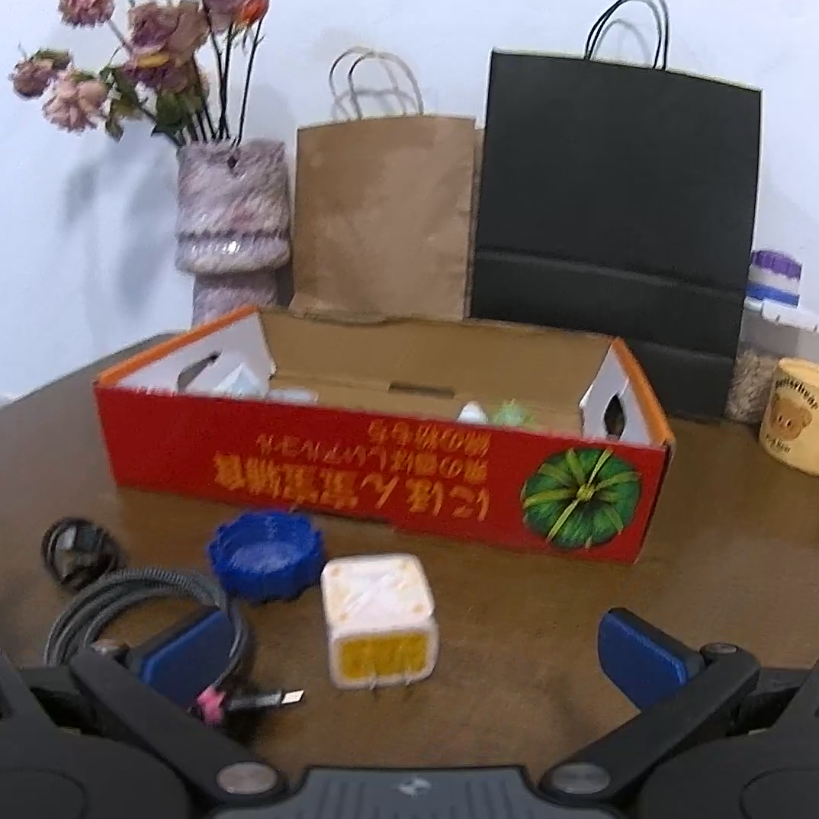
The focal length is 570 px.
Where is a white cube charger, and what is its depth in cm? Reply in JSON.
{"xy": [379, 620], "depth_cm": 19.9}
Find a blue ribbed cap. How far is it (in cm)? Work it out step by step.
Position in the image: (267, 554)
Edges: (210, 562), (324, 550)
Size in the image = √((324 - 210)² + (562 - 550)²) = 115 px
Physical size ≈ 5.3 cm
Distance from the camera = focal length · physical size / size in the image = 570 · 5.3 / 115 = 26.3 cm
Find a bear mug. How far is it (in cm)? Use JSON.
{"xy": [812, 428], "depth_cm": 39.1}
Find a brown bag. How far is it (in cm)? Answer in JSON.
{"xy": [385, 218], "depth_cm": 54.1}
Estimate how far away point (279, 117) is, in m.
0.574
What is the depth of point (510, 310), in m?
0.506
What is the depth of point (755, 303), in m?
0.438
